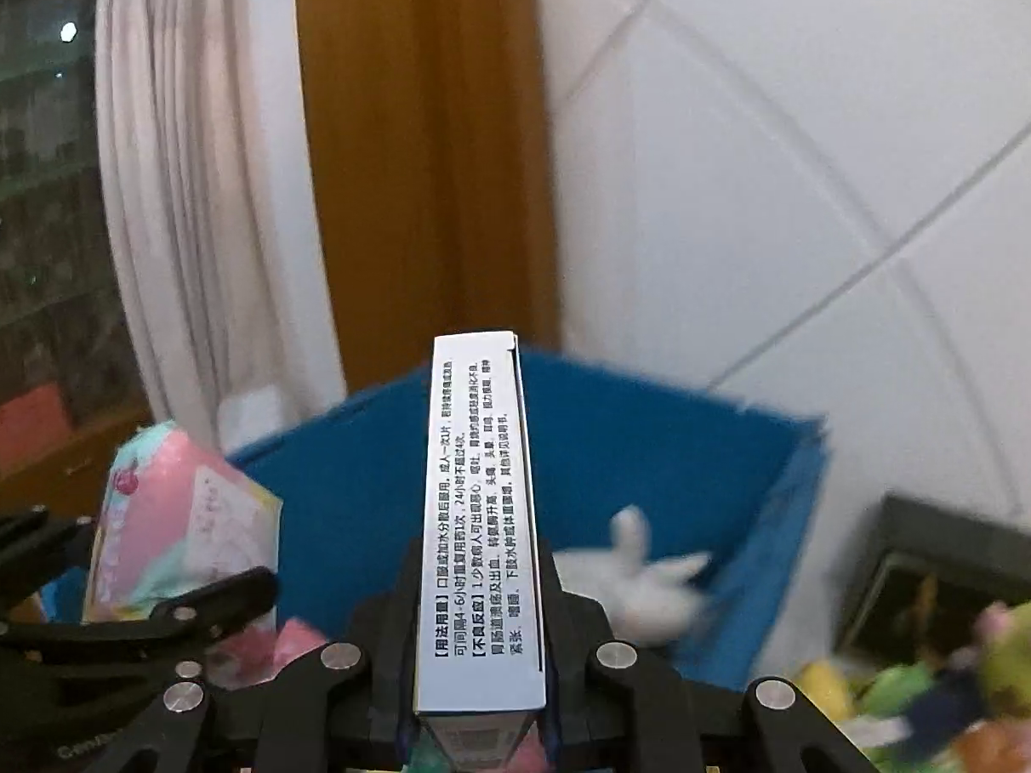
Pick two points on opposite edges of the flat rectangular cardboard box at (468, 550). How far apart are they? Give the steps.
Physical size: about 2.1 cm
Endpoints: (423, 550), (536, 550)
Size in pixels = 536 - 423 = 113 px
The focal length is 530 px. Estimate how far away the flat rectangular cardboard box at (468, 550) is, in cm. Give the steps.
Depth = focal length * physical size / size in pixels = 530 * 2.1 / 113 = 9.8 cm
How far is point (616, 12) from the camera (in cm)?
52.2
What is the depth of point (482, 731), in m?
0.08
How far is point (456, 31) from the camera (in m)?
0.55
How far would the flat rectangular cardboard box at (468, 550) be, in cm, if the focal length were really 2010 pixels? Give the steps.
Depth = focal length * physical size / size in pixels = 2010 * 2.1 / 113 = 37.4 cm
